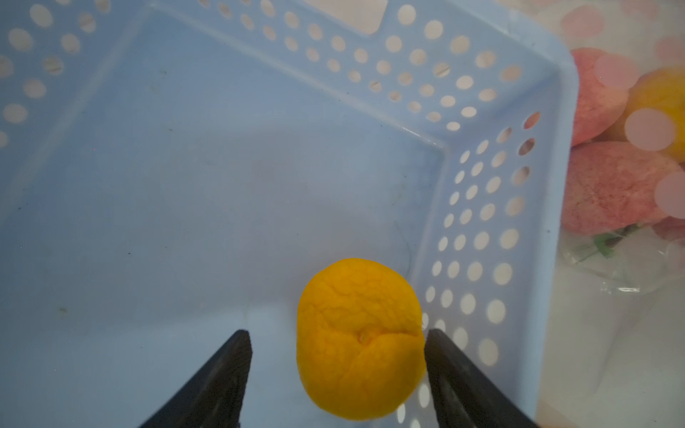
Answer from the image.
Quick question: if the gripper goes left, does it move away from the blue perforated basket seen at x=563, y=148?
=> yes
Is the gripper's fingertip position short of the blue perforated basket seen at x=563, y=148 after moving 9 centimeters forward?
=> no
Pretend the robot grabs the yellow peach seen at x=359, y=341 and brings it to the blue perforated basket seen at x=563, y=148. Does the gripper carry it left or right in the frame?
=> right
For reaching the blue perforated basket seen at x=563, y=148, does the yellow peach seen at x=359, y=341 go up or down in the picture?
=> up
